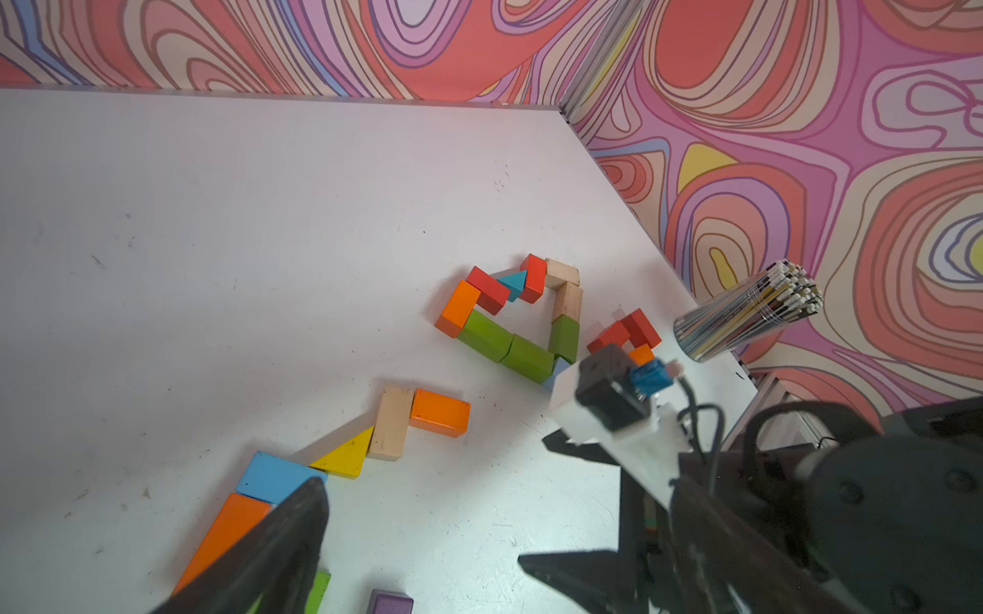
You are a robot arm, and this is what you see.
[request] If we only count the gripper's forward direction, how far is the red block located at 493,299 from the fingertips?
[reply] Measured along the approach axis, the fingertips are short of the red block located at 493,299 by 33.5 cm.
[request] What's the straight-line gap from fingertip to the orange block located at 438,414?
[reply] Measured from the fingertips, the orange block located at 438,414 is 26.0 cm away.
[request] After a 40 cm push forward along its pointing axis, is the end effector still shy of the orange brick located at 452,321?
[reply] No.
[request] How far should you strafe to line up with the orange brick located at 452,321?
[reply] Measured left/right from the fingertips, the orange brick located at 452,321 sits 4.8 cm to the left.
